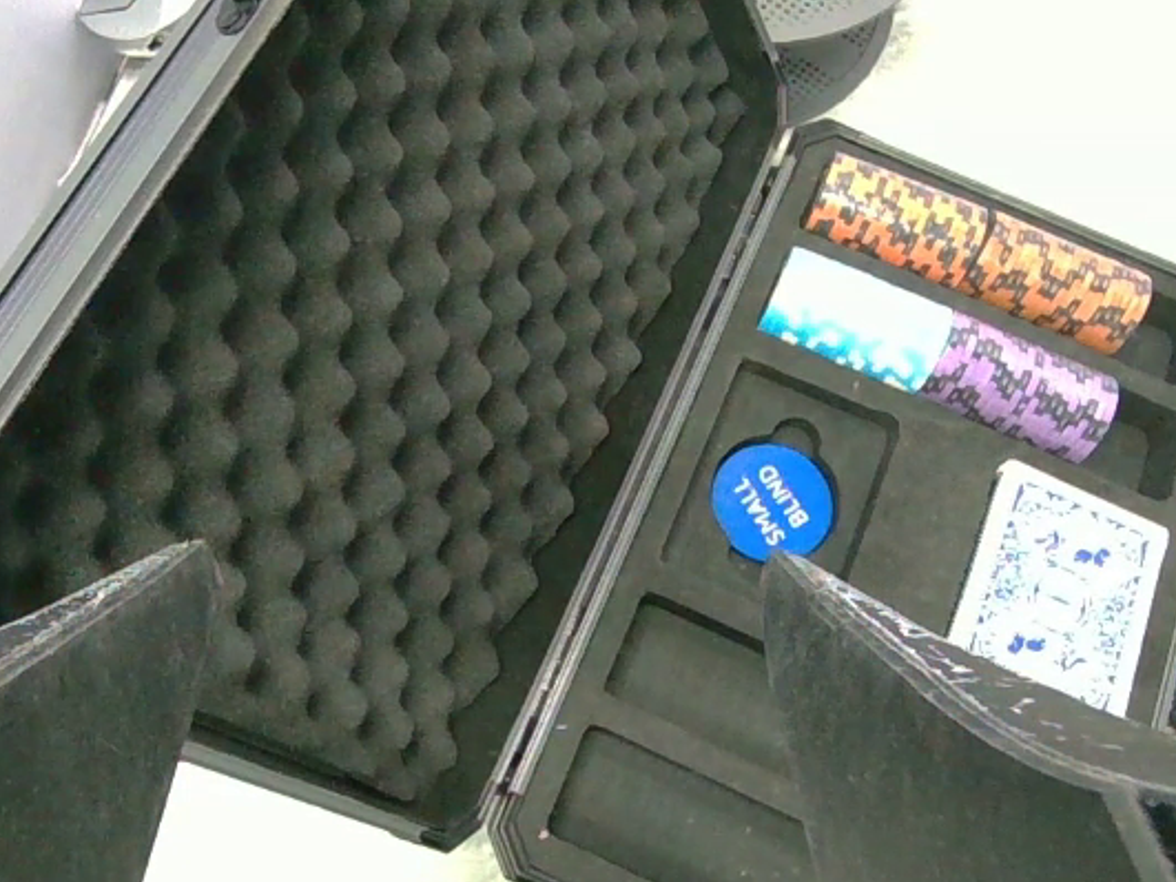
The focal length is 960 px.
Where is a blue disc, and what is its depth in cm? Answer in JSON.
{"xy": [771, 490], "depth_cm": 38.2}
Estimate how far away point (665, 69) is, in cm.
37.6
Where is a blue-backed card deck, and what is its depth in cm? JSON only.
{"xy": [1064, 563], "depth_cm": 35.2}
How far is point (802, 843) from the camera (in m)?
0.34
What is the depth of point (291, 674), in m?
0.28
